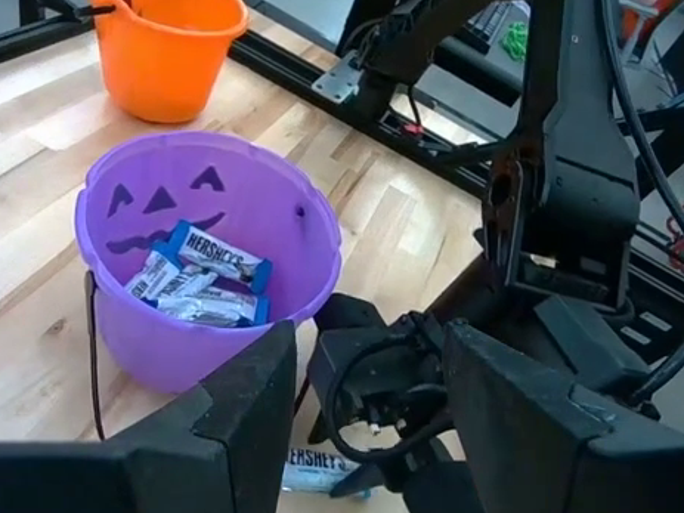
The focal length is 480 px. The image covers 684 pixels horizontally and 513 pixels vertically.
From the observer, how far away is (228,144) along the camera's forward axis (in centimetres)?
37.4

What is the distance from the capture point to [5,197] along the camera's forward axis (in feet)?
1.37

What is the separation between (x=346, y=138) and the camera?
2.242ft

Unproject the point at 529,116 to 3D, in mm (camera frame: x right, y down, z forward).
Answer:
(109, -82, 282)

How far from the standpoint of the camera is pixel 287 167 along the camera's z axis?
1.242ft

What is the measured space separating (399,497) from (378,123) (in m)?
0.51

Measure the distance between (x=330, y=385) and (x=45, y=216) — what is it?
316 millimetres

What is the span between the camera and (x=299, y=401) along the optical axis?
0.39 metres

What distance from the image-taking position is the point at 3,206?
410 millimetres

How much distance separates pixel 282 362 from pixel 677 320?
812 mm

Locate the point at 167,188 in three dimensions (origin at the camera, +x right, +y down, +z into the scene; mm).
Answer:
(-140, -54, 379)

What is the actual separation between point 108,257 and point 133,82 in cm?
23.5

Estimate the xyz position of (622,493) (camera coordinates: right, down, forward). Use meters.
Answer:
(0.030, 0.025, 0.052)

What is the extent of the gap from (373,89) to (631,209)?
0.48 m

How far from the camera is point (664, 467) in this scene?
0.05m

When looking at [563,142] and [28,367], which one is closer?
[563,142]

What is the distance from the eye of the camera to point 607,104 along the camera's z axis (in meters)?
0.28

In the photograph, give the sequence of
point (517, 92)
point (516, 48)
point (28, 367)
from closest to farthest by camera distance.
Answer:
point (28, 367) → point (517, 92) → point (516, 48)

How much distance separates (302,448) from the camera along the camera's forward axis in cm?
37.0

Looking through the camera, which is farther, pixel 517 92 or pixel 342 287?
pixel 517 92

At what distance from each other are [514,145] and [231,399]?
0.819ft

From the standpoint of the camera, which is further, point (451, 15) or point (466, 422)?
point (451, 15)

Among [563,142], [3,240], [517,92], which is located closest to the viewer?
[563,142]
